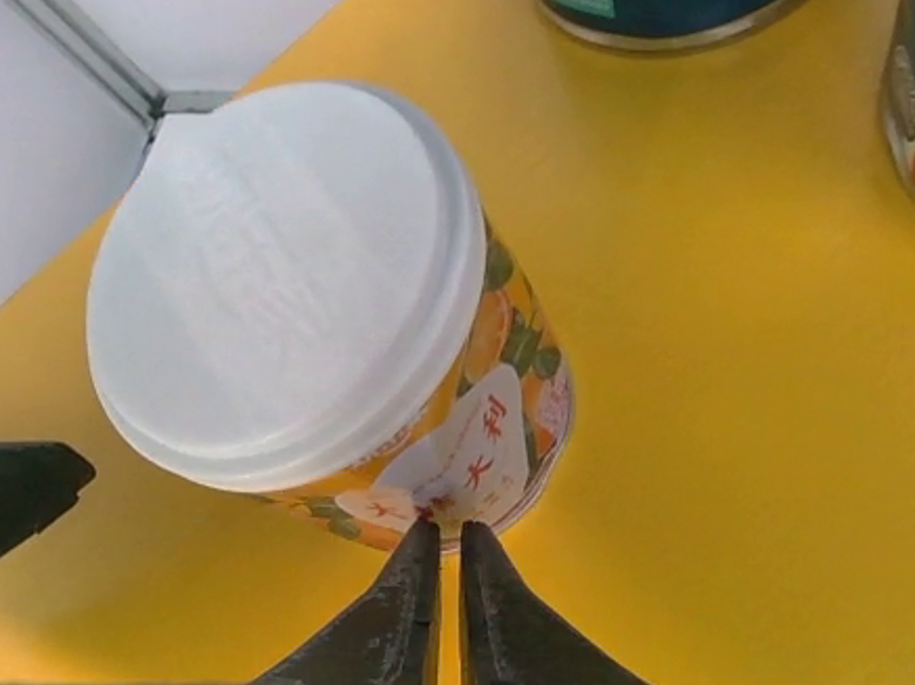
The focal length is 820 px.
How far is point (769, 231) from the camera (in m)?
0.172
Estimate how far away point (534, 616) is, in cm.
9.8
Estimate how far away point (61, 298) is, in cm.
24.2
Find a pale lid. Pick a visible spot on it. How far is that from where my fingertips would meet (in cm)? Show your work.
Where the fingertips would meet: pixel (446, 536), depth ≈ 14.9 cm
Pale lid: pixel (289, 271), depth ≈ 11.6 cm
Forward = object depth − fingertip depth = 11.6 − 14.9 = -3.3 cm
Right of the fingertips ≈ -2.2 cm
Down from the fingertips ≈ -4.1 cm
Straight-line distance = √(forward² + right² + down²) = √((-3.3)² + (-2.2)² + (-4.1)²) = 5.7 cm
